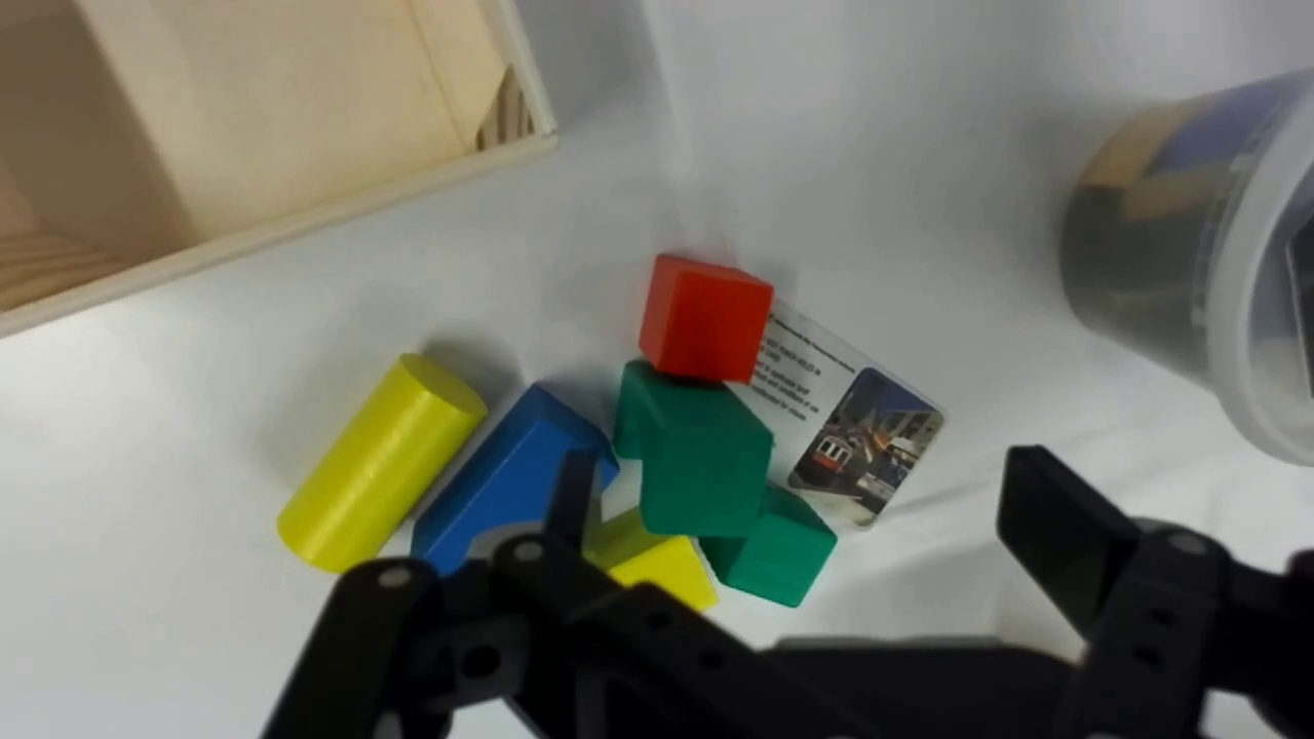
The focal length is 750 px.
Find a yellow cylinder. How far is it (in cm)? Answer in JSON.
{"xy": [381, 462], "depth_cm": 20.0}
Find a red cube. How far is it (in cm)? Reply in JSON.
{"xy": [708, 321], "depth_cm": 21.0}
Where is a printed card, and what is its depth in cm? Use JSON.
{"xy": [868, 446], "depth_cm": 26.6}
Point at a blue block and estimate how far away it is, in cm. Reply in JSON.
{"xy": [504, 476], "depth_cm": 20.7}
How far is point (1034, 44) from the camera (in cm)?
23.4
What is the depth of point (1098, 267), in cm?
24.1
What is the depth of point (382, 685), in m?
0.086
